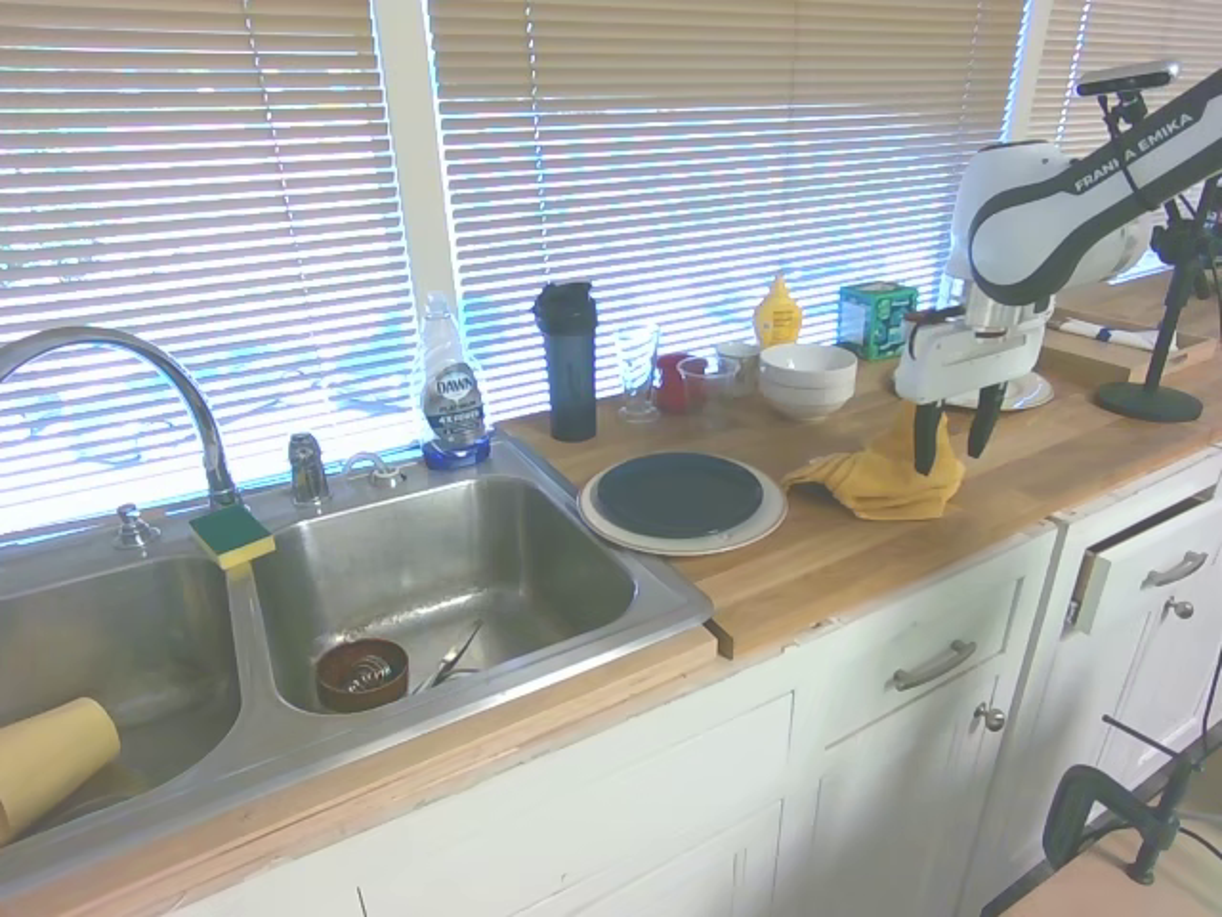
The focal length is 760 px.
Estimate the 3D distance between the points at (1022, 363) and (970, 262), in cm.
24.5
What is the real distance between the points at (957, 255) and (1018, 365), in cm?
16.9
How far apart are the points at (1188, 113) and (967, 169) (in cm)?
22.8
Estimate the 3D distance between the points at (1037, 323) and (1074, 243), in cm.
24.7
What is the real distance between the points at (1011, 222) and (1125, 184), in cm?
8.4
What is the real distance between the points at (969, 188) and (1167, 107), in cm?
20.7
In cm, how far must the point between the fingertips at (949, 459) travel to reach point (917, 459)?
5.0
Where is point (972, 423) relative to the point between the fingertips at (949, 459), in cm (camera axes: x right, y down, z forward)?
3.1, -4.3, 0.8
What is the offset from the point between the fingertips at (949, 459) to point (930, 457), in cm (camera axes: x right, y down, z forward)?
-3.9, -0.2, -3.9
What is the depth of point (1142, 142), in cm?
56.9
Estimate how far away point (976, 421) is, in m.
0.905
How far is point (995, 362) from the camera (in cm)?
84.3
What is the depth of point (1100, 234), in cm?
60.6
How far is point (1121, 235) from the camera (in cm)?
66.8
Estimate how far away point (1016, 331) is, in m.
0.840
